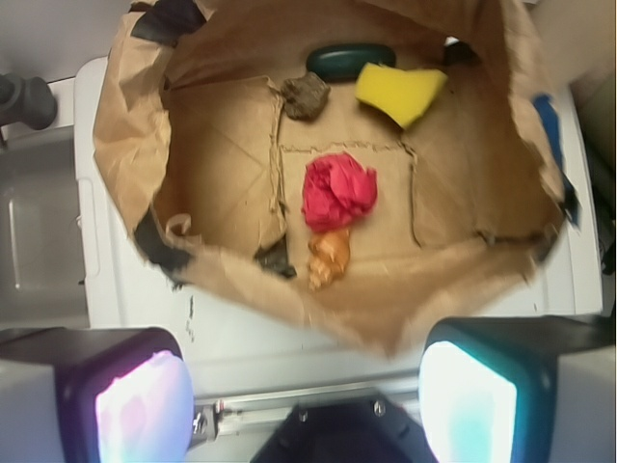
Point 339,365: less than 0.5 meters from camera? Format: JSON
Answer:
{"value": true}
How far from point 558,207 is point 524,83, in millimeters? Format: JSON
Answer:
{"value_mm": 68}
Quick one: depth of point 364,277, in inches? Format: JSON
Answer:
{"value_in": 9.7}
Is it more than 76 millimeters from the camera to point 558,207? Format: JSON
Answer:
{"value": true}
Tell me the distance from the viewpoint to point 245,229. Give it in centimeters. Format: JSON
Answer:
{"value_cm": 25.0}
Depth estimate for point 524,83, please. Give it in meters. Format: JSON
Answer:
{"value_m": 0.150}
